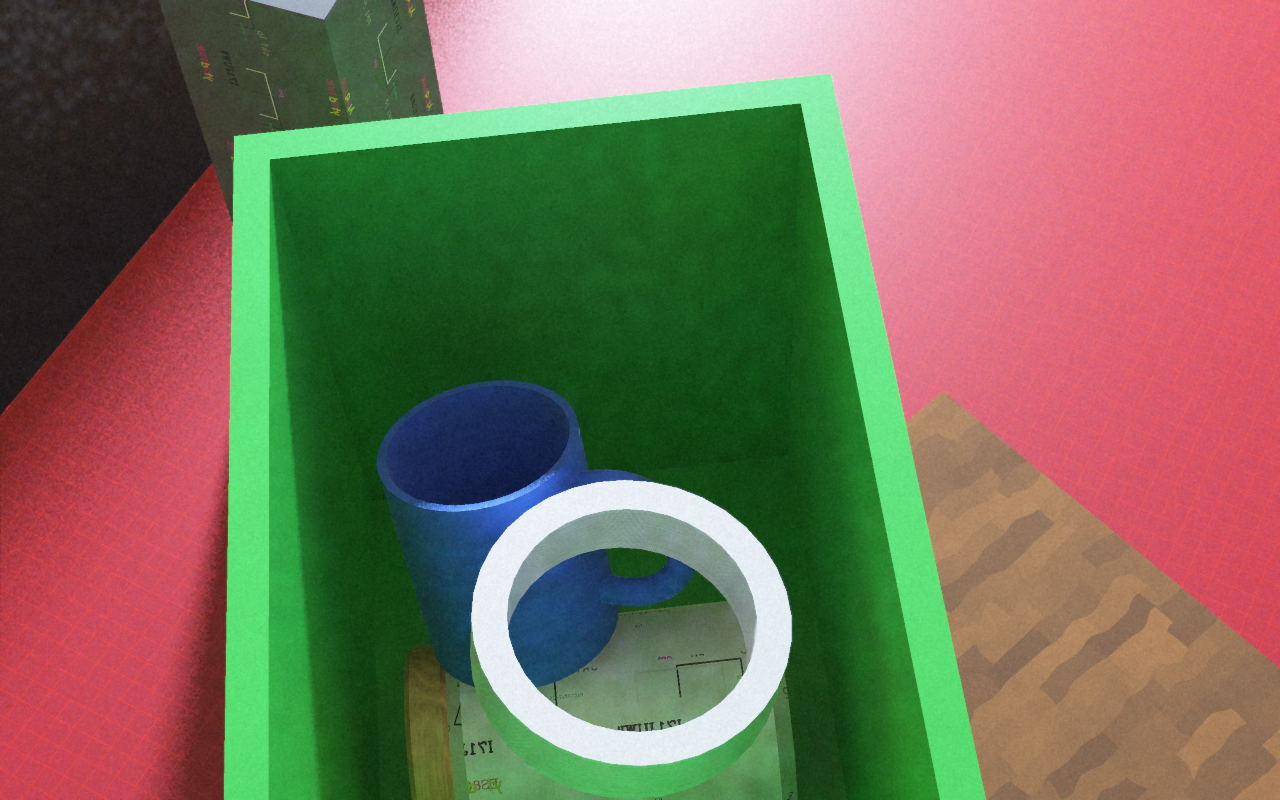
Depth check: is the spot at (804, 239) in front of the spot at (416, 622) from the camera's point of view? yep
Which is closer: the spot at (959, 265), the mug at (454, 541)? the mug at (454, 541)
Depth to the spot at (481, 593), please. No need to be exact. about 0.60 meters
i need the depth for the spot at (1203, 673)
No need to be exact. about 0.78 meters
